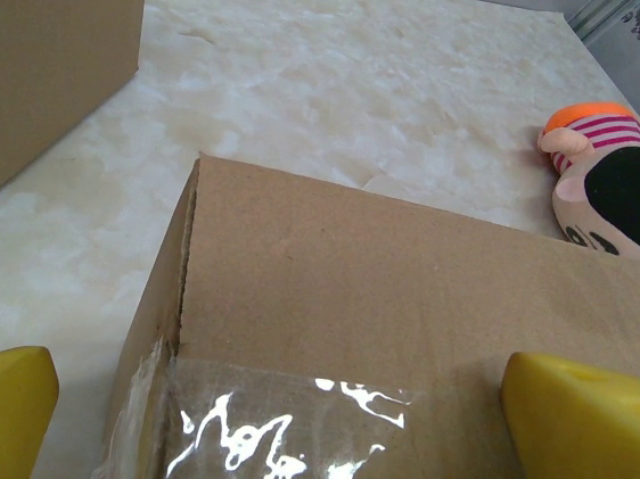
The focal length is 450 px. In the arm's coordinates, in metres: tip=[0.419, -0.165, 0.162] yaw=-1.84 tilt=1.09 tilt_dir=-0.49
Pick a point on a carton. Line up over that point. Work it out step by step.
Carton: at (374, 263)
Going straight down, the gripper lands at: (278, 373)
Offset right in the picture ≈ 0.015 m
Offset up in the picture ≈ 0.020 m
Picture right, in the arm's axes = (cos(yaw), sin(yaw)) = (cos(-1.84), sin(-1.84)) = (-0.266, -0.964)
Picture up, in the arm's axes = (-sin(yaw), cos(yaw)) = (0.964, -0.266)
Move = offset right · picture right + offset up · picture up = 0.015 · (-0.266, -0.964) + 0.020 · (0.964, -0.266) = (0.015, -0.020) m
Goal = tip + move = (0.419, -0.165) + (0.015, -0.020) = (0.434, -0.185) m
Length of the move = √(0.015² + (-0.020)²) = 0.025 m
Lined up to begin with (within 0.02 m)? 0.025 ≥ 0.02, so no
